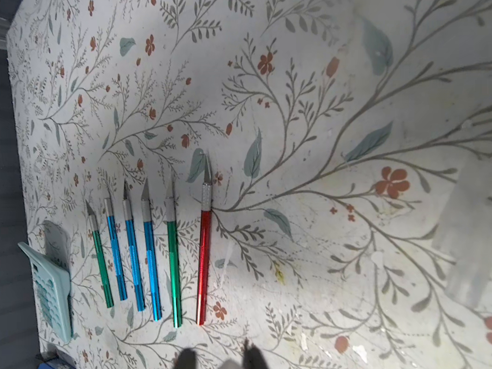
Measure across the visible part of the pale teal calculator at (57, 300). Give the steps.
Real span ≈ 13.9 cm
Edge pixels: (41, 253), (71, 340)
Apparent span = sqrt((71 - 41)^2 + (340 - 253)^2) = 92 px
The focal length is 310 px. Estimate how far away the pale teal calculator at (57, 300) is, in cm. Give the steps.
Distance from the camera = focal length * real span / apparent span = 310 * 13.9 / 92 = 46.8 cm
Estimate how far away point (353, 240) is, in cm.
17.5
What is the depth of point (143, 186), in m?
0.324
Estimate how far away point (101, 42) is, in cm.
36.4
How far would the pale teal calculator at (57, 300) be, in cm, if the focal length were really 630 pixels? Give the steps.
Distance from the camera = focal length * real span / apparent span = 630 * 13.9 / 92 = 95.2 cm
